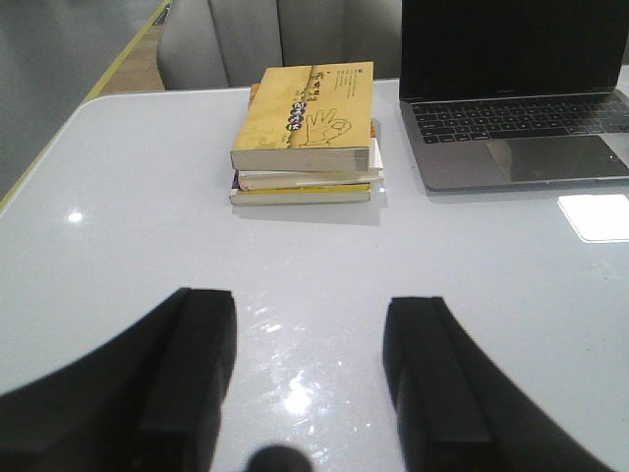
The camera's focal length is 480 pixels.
Question: The point at (207, 213) is how far from the camera (cm)? Leave out the unit.
Answer: 52.1

Question: Measure the point at (271, 311) to the point at (435, 165), straight line. Use cm. Leave out the unit.
Answer: 26.2

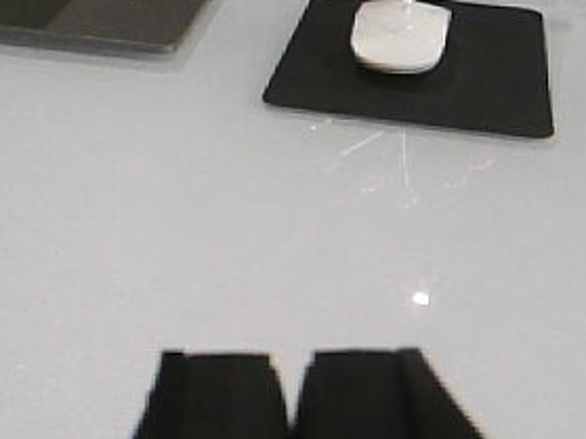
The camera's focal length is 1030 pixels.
Question: The point at (444, 3) is how far from the camera (cm)? Leave out the unit.
Answer: 73.9

Question: Measure the point at (332, 393) to the point at (7, 309), straight line. Use cm. Leave out the unit.
Answer: 32.3

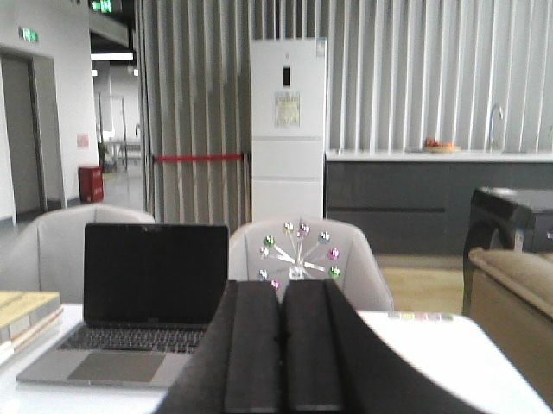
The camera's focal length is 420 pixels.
Question: The point at (291, 231) is how far from the camera (cm)? Leave out the unit.
Answer: 84.3

Question: Measure the point at (110, 293) to the point at (162, 383), straight line. Use cm. Leave out the unit.
Answer: 27.6

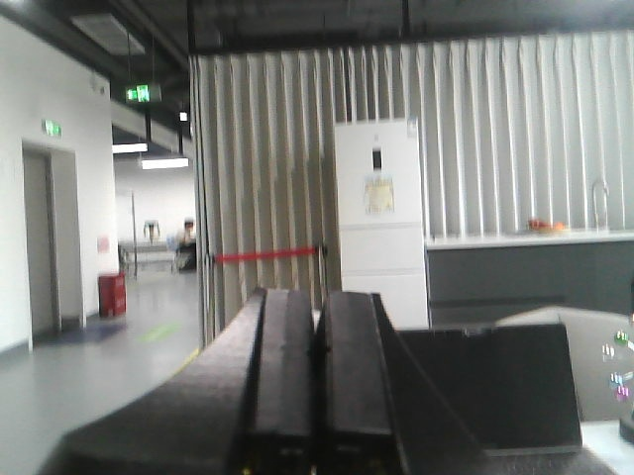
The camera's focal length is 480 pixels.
Question: The point at (495, 453) is how far from the camera (cm)? Leave out the unit.
Answer: 79.8

Question: Measure the point at (495, 453) to the point at (575, 349), straight line. Use cm. Leave out the unit.
Answer: 44.9

